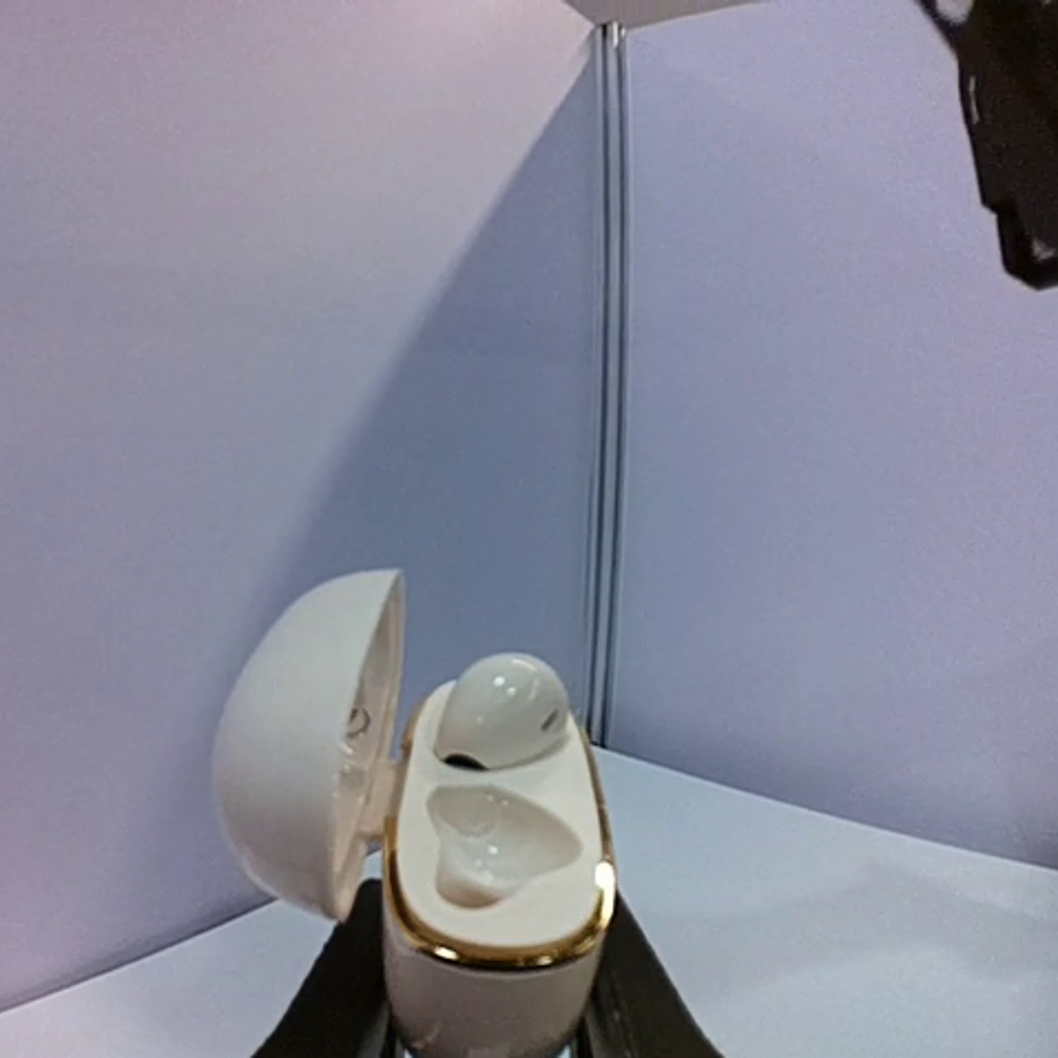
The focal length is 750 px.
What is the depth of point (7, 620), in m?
0.409
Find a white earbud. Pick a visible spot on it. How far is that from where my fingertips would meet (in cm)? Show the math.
Where the fingertips would meet: pixel (485, 909), depth ≈ 9.3 cm
White earbud: pixel (505, 709), depth ≈ 8.1 cm
Ahead = object depth - fingertip depth = 8.1 - 9.3 = -1.2 cm
Right of the fingertips ≈ 0.2 cm
Down from the fingertips ≈ -3.2 cm
Straight-line distance = √(ahead² + right² + down²) = √((-1.2)² + 0.2² + (-3.2)²) = 3.4 cm
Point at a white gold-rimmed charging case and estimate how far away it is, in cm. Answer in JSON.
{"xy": [501, 879], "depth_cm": 6.4}
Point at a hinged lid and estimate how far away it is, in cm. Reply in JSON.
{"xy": [304, 780], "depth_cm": 6.4}
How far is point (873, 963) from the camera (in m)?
0.482
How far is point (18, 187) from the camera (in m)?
0.376
